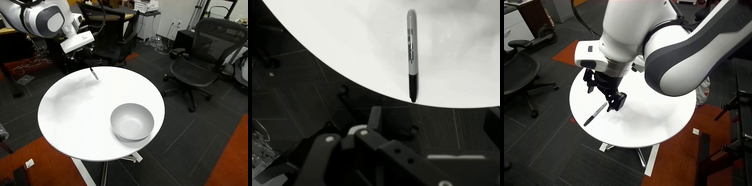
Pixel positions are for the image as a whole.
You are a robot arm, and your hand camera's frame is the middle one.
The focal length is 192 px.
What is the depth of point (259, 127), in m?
2.053
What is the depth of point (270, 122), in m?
1.921
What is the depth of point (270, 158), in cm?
229.8
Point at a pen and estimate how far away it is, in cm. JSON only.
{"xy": [412, 55], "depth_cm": 26.3}
